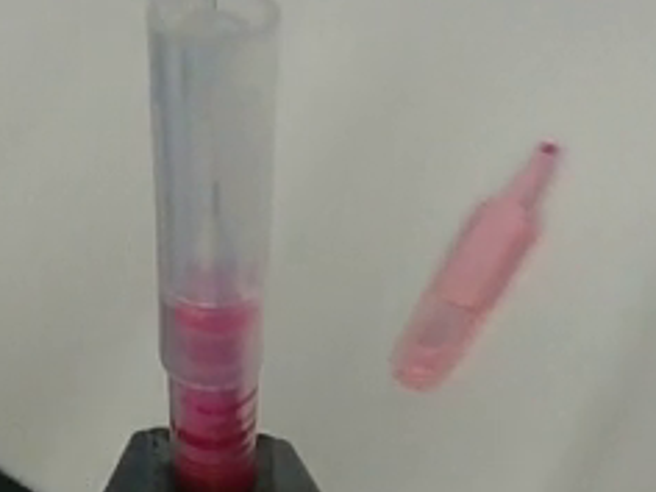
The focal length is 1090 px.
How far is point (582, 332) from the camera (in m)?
0.427
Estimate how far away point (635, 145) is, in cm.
44.5
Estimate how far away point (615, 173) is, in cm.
44.5
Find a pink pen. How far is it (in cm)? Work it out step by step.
Position in the image: (501, 232)
Opposite edges: (404, 385), (554, 144)
Apparent span = √((554 − 404)² + (385 − 144)²) = 284 px
Real span ≈ 12.1 cm
Depth = focal length × real span / apparent span = 1090 × 12.1 / 284 = 46.4 cm
